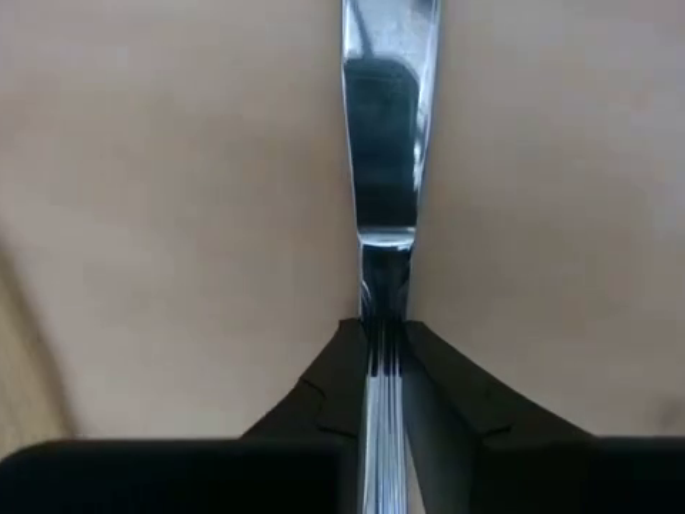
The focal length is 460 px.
The scene depth at the point at (660, 157) is 98 millimeters.
The estimated depth of the point at (477, 279) from the camera is 109 millimeters.
From where the picture was taken, the metal knife at (390, 129) is about 97 millimeters away.
Measured in 3D, the distance from the point at (76, 307) to the metal knife at (390, 129) is 90 millimeters.
The distance from the point at (421, 150) to the point at (304, 132) is 26 millimeters.
From where the picture was taken, the point at (588, 420) is about 118 millimeters away.
Along the camera's viewing axis, the point at (304, 132) is 102 millimeters out.
The point at (141, 72) appears at a camera distance of 100 millimeters.
